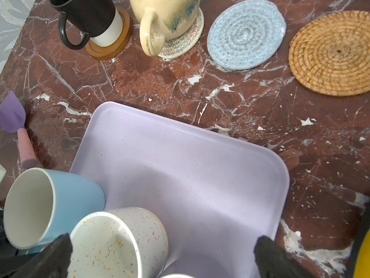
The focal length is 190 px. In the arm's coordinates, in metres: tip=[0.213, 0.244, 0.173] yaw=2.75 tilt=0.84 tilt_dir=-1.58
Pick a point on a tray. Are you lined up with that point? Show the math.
Tray: pixel (188, 171)
Spot straight below the gripper: (206, 215)
Gap right in the picture ≈ -0.021 m
Gap up in the picture ≈ 0.053 m
Picture right, in the arm's axes = (cos(yaw), sin(yaw)) = (cos(2.75), sin(2.75)) = (-0.924, 0.382)
Picture up, in the arm's axes = (-sin(yaw), cos(yaw)) = (-0.382, -0.924)
Move = gap right × picture right + gap up × picture up = -0.021 × (-0.924, 0.382) + 0.053 × (-0.382, -0.924) = (-0.001, -0.057) m
Goal = tip + move = (0.213, 0.244) + (-0.001, -0.057) = (0.212, 0.187) m
Distance to move = √((-0.001)² + (-0.057)²) = 0.057 m
Lined up (within 0.02 m)? 0.057 ≥ 0.02, so no
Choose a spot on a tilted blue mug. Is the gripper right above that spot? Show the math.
Tilted blue mug: pixel (75, 197)
Spot straight below the gripper: (206, 215)
Gap right in the picture ≈ -0.149 m
Gap up in the picture ≈ 0.023 m
Picture right, in the arm's axes = (cos(yaw), sin(yaw)) = (cos(2.75), sin(2.75)) = (-0.924, 0.382)
Picture up, in the arm's axes = (-sin(yaw), cos(yaw)) = (-0.382, -0.924)
Move = gap right × picture right + gap up × picture up = -0.149 × (-0.924, 0.382) + 0.023 × (-0.382, -0.924) = (0.129, -0.078) m
Goal = tip + move = (0.213, 0.244) + (0.129, -0.078) = (0.342, 0.166) m
Distance to move = √(0.129² + (-0.078)²) = 0.151 m
Lined up (within 0.02 m)? 0.151 ≥ 0.02, so no
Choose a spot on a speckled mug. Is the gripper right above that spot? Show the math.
Speckled mug: pixel (114, 251)
Spot straight below the gripper: (206, 215)
Gap right in the picture ≈ -0.126 m
Gap up in the picture ≈ -0.044 m
Picture right, in the arm's axes = (cos(yaw), sin(yaw)) = (cos(2.75), sin(2.75)) = (-0.924, 0.382)
Picture up, in the arm's axes = (-sin(yaw), cos(yaw)) = (-0.382, -0.924)
Move = gap right × picture right + gap up × picture up = -0.126 × (-0.924, 0.382) + (-0.044) × (-0.382, -0.924) = (0.133, -0.007) m
Goal = tip + move = (0.213, 0.244) + (0.133, -0.007) = (0.346, 0.237) m
Distance to move = √(0.133² + (-0.007)²) = 0.133 m
Lined up (within 0.02 m)? 0.133 ≥ 0.02, so no
